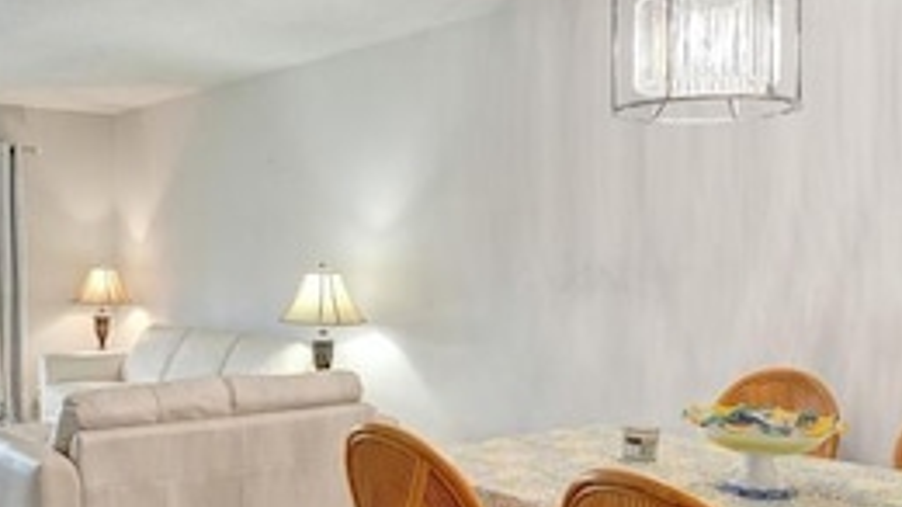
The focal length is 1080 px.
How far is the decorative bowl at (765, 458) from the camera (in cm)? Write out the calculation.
Endpoints: (690, 416), (840, 426)
True size ~ 34.7 cm
Size in pixels = sqrt((840 - 690)**2 + (426 - 416)**2) = 150 px
Depth = focal length * true size / size in pixels = 1080 * 34.7 / 150 = 249.8 cm
